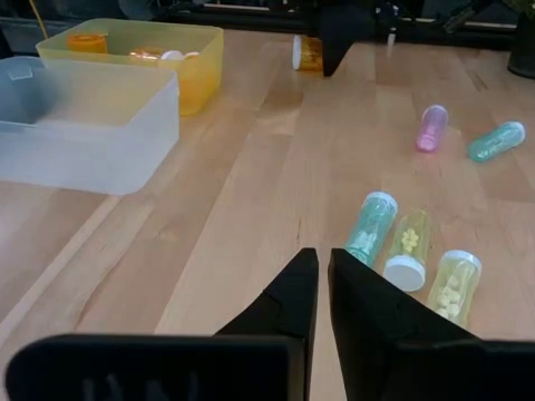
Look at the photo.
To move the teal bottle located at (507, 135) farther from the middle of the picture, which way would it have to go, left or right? Right
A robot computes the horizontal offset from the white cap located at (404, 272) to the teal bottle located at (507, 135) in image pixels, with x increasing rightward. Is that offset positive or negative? Positive
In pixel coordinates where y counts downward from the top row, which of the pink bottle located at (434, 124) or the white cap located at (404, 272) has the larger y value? The white cap
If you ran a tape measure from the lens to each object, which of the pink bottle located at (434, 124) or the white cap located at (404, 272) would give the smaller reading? The white cap
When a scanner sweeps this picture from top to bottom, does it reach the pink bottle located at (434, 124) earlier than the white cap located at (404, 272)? Yes
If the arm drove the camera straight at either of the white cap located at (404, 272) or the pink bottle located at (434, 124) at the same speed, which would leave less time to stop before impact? The white cap
